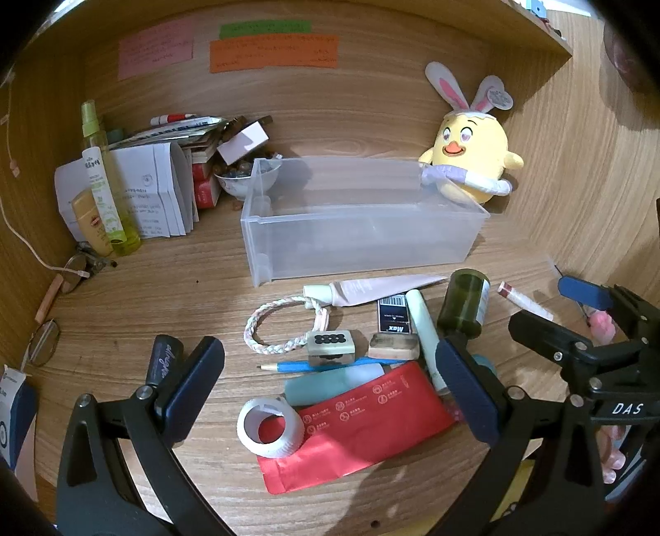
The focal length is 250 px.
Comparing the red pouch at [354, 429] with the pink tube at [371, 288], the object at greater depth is the pink tube.
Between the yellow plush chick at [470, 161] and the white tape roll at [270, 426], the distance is 43.3cm.
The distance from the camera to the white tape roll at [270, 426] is 14.2cm.
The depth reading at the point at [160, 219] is 28.0cm.
